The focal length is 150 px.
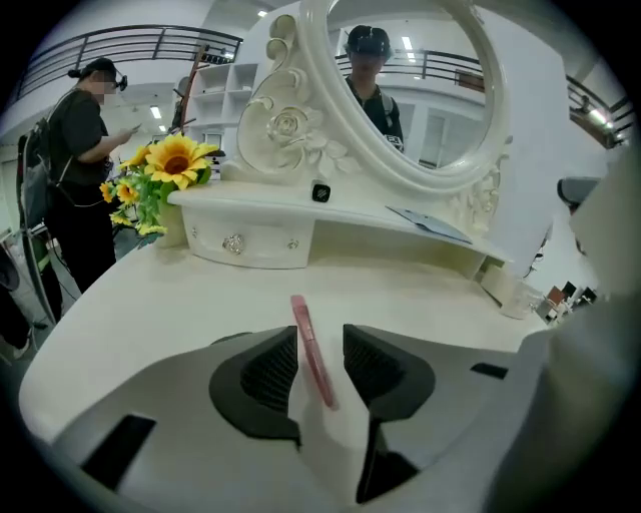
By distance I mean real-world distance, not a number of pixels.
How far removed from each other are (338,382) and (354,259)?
18.8cm

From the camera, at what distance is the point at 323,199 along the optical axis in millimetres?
174

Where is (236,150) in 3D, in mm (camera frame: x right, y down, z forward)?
(-138, -174, 209)

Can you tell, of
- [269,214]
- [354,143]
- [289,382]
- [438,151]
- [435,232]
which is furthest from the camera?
[438,151]

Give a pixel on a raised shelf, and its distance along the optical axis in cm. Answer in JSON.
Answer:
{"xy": [299, 205], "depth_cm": 15.2}

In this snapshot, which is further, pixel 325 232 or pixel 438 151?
pixel 438 151

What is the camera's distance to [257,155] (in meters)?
0.217

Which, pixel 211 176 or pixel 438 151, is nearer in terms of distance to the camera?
pixel 211 176

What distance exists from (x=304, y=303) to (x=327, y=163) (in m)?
0.225

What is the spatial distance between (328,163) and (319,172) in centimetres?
2.1

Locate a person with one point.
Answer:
(86, 169)

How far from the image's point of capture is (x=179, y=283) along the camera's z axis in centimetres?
14.2

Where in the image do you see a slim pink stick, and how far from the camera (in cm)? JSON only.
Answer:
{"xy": [312, 351], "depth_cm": 11.4}

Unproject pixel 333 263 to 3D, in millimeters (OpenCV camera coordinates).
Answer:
(22, 15, 234)

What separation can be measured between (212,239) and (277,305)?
114 millimetres

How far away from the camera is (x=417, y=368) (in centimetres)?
4.5

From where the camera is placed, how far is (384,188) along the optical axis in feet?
0.865

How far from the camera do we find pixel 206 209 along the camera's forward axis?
138 mm

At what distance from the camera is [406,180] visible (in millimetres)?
245

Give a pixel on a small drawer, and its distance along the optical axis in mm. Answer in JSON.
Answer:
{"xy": [250, 244], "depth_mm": 170}

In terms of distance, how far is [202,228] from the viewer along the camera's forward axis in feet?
0.517
